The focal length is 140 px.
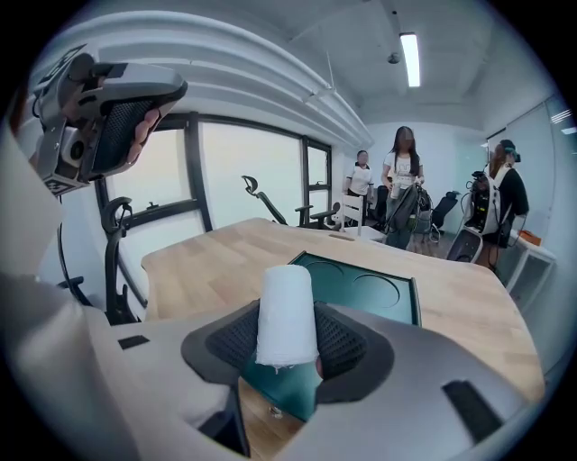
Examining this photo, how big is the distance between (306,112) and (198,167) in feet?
5.137

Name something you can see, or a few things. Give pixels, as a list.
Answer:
- cylinder (285, 313)

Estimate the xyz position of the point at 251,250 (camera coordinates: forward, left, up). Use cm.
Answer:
(51.9, 14.7, -7.1)

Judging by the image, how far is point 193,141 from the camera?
0.930 meters

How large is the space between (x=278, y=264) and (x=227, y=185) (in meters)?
1.301

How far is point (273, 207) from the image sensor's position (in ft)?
4.119

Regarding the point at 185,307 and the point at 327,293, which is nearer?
the point at 327,293

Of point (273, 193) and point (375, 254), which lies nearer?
point (375, 254)

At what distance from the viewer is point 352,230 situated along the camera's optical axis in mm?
1550

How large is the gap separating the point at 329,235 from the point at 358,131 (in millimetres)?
2699

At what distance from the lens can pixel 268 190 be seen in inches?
70.42

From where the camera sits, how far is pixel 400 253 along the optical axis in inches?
16.65

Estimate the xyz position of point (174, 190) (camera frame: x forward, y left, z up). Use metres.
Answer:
(0.991, 1.060, 0.393)

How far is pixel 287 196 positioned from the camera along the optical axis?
2.070m

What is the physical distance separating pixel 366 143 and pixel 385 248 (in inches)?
142.58

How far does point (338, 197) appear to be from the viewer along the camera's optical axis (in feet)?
9.488

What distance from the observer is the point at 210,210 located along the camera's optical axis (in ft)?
4.205

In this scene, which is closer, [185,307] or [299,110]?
[185,307]
